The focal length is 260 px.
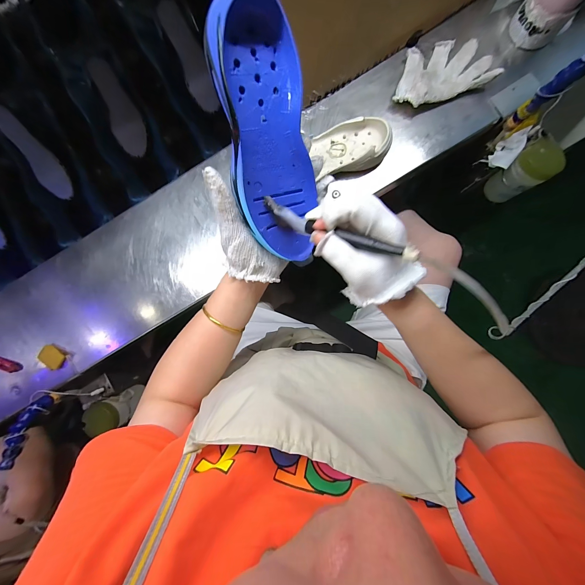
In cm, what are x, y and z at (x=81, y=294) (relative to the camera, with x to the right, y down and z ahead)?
(-43.9, 0.3, 54.7)

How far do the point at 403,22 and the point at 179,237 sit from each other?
0.558m

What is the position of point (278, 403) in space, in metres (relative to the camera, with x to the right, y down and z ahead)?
(-0.012, 0.090, 0.213)

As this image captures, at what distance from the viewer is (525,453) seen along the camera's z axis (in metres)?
0.229

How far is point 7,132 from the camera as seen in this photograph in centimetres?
56.0

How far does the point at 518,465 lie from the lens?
0.721 feet

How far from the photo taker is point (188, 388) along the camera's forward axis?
0.306 m

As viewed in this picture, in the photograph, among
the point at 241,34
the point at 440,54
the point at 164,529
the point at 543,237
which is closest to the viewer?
the point at 164,529

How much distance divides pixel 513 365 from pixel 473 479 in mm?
1306

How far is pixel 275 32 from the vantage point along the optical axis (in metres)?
0.226

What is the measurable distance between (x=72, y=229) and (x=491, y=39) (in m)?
0.984

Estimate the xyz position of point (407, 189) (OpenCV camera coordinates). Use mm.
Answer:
(444, -400, 1018)

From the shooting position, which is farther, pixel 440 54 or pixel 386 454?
pixel 440 54

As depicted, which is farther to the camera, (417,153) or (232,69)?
(417,153)

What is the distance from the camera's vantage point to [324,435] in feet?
0.644

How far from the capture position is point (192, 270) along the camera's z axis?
1.759 feet

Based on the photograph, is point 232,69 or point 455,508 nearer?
point 455,508

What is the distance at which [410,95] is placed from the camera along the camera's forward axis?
476 millimetres

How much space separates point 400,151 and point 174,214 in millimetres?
460

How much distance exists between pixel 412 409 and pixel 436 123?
530mm

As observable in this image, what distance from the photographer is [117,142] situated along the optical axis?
1.840ft

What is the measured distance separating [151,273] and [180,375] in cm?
31.3

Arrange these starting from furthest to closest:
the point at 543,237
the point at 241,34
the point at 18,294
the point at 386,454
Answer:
1. the point at 543,237
2. the point at 18,294
3. the point at 241,34
4. the point at 386,454
